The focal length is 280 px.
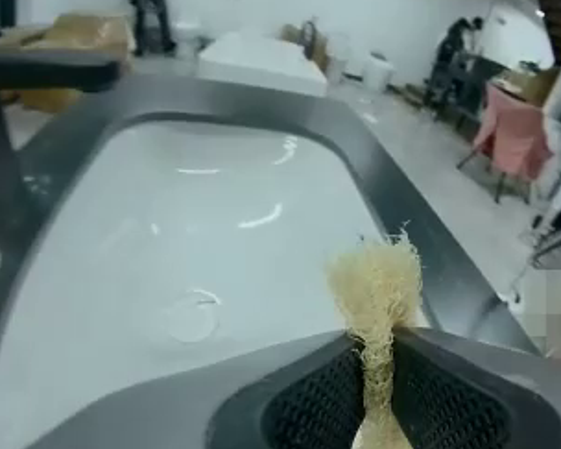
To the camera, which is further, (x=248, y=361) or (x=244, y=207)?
(x=244, y=207)

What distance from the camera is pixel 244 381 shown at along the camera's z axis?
0.074 meters

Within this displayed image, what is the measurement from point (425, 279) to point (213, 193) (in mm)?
230

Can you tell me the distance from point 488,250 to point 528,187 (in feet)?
5.207

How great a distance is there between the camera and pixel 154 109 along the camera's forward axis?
0.395 metres

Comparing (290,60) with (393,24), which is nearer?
(290,60)

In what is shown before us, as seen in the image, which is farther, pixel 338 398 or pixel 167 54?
pixel 167 54

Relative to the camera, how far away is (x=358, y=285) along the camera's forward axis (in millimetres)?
98

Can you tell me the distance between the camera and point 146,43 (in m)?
3.595

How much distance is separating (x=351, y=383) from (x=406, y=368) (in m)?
0.021

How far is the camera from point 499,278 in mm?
1375

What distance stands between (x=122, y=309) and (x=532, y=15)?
5.392 metres

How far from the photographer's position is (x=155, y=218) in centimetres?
26.8

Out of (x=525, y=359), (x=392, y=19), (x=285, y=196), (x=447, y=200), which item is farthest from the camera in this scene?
(x=392, y=19)

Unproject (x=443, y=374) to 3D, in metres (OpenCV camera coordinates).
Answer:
(0.044, 0.046, 0.068)

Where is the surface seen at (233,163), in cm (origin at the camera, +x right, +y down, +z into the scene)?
(-6.0, -7.4, 35.3)

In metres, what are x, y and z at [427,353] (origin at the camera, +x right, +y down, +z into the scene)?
(0.044, 0.043, 0.078)

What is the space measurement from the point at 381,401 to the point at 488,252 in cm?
197.0

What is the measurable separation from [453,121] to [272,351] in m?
4.287

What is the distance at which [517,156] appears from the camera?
65.57 inches

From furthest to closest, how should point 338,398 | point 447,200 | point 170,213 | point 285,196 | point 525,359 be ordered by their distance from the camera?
1. point 447,200
2. point 285,196
3. point 170,213
4. point 338,398
5. point 525,359

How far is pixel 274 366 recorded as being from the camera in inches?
3.20

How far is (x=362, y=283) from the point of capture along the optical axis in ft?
0.321
